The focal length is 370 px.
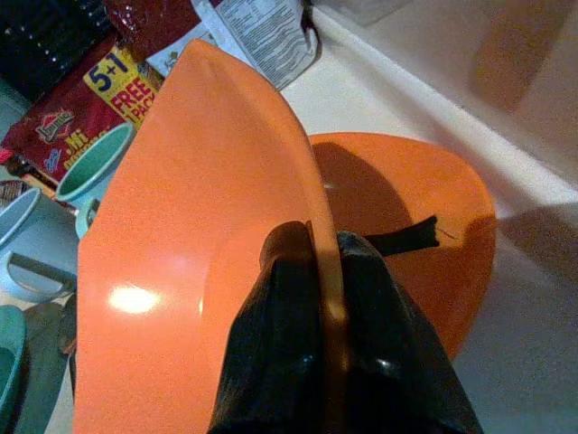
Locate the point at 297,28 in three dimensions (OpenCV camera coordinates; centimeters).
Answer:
(0.7, -16.7, 33.0)

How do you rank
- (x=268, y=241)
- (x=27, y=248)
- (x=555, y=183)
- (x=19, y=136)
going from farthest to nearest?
(x=19, y=136), (x=27, y=248), (x=555, y=183), (x=268, y=241)

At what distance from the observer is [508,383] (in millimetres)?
122

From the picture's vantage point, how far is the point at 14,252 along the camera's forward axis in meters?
0.30

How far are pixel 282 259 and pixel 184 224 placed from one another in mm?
148

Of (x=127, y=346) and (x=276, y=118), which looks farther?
(x=127, y=346)

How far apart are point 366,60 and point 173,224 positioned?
17.0 cm

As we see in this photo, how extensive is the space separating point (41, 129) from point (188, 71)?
311 mm

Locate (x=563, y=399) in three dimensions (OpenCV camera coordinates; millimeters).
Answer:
(84, 57, 113)

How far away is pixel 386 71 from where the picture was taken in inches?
8.73

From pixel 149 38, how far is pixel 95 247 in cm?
20.5

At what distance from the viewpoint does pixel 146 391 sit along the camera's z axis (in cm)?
19.5

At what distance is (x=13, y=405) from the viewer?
0.873 feet

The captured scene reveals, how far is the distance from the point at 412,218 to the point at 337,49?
0.647 ft

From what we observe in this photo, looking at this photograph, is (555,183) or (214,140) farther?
(214,140)

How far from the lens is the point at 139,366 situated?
0.668 feet

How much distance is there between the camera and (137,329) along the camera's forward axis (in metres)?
0.21

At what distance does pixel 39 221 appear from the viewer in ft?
1.02

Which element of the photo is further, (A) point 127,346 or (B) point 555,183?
(A) point 127,346

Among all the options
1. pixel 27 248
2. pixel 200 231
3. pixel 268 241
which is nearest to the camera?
pixel 268 241

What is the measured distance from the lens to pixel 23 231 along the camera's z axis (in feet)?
0.99

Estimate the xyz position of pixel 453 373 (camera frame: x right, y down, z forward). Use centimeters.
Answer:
(2.7, 2.7, 6.0)
